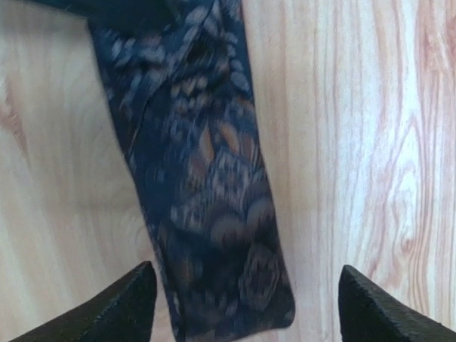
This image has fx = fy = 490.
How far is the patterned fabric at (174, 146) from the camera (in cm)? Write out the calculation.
True span ≈ 3.9 cm
Endpoints: (124, 155), (257, 133)
Span in pixels = √((257 − 124)² + (155 − 133)²) = 135 px
Distance from the camera = focal length × true span / span in pixels = 490 × 3.9 / 135 = 14.2 cm
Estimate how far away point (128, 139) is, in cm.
14.1
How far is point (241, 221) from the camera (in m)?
0.145
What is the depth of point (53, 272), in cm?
17.7
